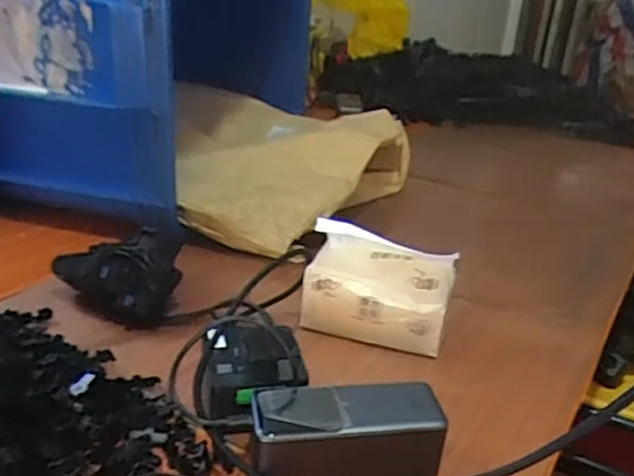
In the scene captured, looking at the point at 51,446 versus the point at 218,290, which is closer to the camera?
the point at 51,446

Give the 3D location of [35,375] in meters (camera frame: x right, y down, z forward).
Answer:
(-0.193, 0.096, 0.460)

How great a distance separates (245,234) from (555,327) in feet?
1.166

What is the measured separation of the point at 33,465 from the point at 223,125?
0.761 metres

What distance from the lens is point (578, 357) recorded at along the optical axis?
1.982 feet

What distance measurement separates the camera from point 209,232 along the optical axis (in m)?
0.757

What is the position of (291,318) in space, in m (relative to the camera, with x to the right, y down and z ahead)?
(-0.024, 0.079, 0.636)

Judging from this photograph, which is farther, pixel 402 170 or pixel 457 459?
pixel 402 170

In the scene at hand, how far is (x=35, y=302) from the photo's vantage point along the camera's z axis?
0.607 metres

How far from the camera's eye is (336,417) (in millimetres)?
422

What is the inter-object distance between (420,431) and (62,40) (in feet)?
1.815

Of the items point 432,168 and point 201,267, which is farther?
point 432,168

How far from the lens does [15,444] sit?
417mm

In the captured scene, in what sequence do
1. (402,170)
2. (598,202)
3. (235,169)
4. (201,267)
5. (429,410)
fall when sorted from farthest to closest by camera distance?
(598,202)
(402,170)
(235,169)
(201,267)
(429,410)

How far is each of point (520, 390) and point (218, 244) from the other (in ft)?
1.247

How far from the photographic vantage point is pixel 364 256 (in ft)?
1.974

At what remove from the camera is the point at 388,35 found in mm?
2077

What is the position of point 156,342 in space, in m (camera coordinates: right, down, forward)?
(-0.137, 0.091, 0.569)

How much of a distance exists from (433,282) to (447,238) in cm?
46.3

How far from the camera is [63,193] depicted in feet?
2.516

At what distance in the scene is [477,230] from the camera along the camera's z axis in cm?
102.3

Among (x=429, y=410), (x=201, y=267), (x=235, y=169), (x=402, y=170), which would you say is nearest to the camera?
(x=429, y=410)

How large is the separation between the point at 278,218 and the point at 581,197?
64.9 cm
